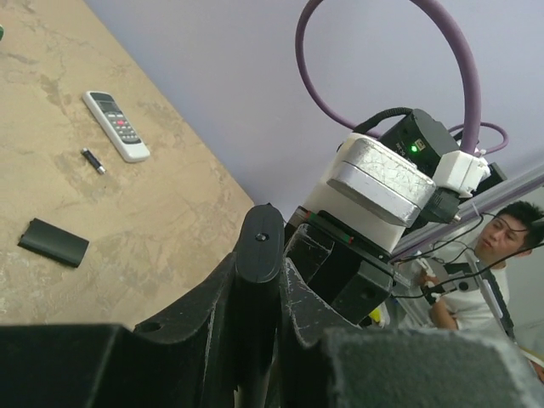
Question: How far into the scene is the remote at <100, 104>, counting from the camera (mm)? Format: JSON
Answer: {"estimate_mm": 535}

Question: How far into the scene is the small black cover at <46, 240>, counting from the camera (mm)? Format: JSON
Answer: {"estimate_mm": 358}

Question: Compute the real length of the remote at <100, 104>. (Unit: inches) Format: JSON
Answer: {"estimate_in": 5.4}

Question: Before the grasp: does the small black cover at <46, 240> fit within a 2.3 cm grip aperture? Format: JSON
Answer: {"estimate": false}

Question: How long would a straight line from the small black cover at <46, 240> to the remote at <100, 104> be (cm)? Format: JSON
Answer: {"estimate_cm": 27.3}

